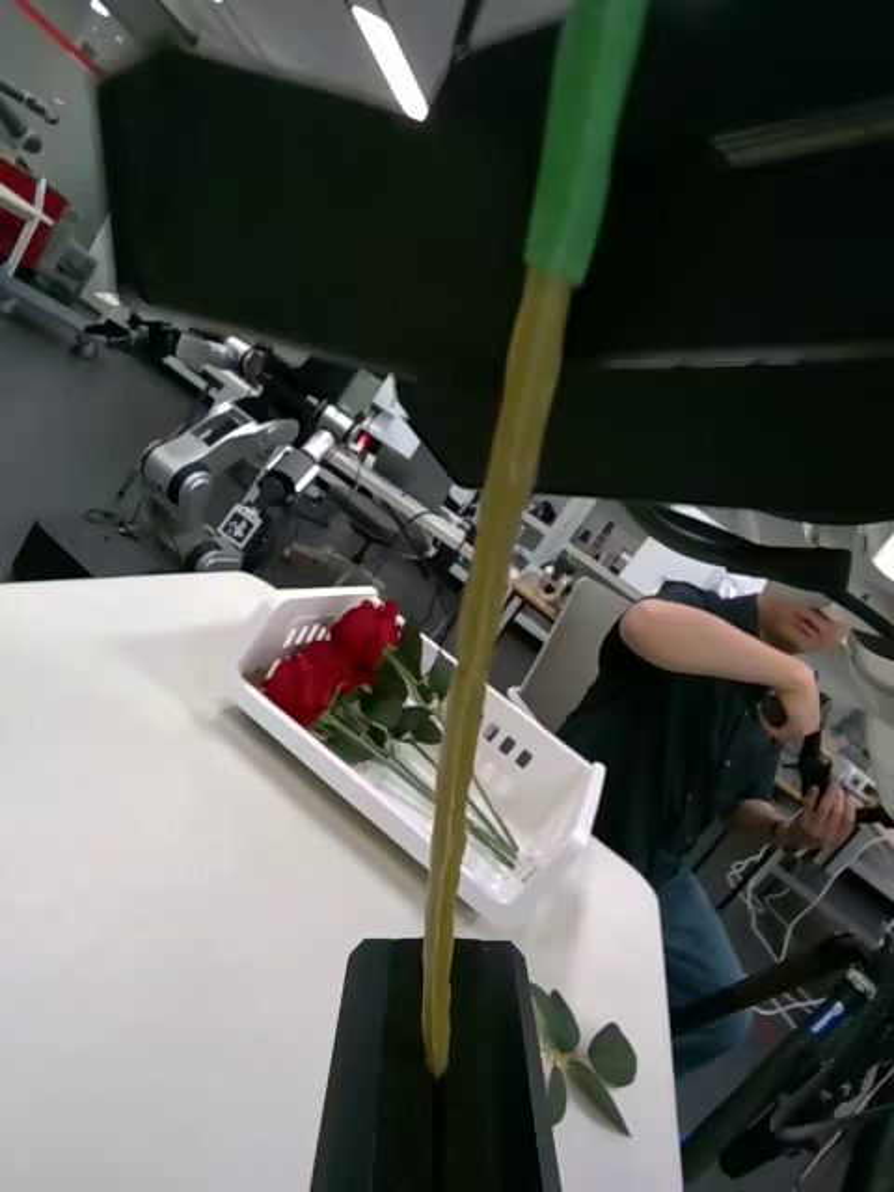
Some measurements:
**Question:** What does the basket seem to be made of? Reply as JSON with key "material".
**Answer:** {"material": "plastic"}

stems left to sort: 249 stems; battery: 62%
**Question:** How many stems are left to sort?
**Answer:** 249 stems

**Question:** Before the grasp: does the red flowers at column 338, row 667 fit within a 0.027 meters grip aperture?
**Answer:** no

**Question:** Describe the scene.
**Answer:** A white table holds a white basket with red roses in it, and a leafy sprig lies near the black gripper. Behind the table, a person in dark clothing is holding black equipment. Robot arms and cluttered workbenches fill the background of what looks like a lab.

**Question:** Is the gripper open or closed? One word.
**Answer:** Closed

